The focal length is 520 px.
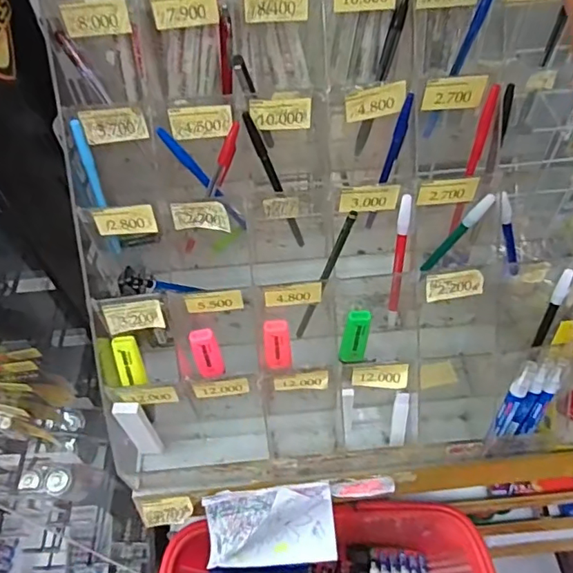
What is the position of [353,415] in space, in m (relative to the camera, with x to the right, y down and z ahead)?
(0.073, 0.142, 0.572)

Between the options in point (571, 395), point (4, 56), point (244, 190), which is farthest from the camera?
point (571, 395)

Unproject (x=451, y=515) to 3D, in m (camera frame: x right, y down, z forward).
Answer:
(0.206, 0.286, 0.653)

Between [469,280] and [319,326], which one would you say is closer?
[469,280]

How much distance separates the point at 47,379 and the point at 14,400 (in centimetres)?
3.4

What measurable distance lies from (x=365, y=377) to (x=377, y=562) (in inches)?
17.41

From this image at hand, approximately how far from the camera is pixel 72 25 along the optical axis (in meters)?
0.421

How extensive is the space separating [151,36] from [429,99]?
243mm

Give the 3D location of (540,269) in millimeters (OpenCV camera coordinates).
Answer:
(229, -15, 470)

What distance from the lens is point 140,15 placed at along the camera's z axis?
1.393 feet

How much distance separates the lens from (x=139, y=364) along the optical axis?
0.515 m

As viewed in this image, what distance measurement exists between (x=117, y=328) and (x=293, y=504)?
240 millimetres

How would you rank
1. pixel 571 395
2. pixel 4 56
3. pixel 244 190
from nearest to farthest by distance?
pixel 4 56 → pixel 244 190 → pixel 571 395

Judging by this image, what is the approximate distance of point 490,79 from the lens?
438 mm

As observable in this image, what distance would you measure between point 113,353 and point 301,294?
0.622 ft

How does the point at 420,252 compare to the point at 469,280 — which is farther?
the point at 420,252

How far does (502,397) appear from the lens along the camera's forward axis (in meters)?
0.525

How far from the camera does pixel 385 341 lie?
0.626m

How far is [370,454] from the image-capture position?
0.516 m

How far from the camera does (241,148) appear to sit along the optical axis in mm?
483

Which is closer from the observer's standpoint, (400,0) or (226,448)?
(400,0)

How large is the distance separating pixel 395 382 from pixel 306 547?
0.205 meters

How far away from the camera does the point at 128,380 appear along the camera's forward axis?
511 millimetres
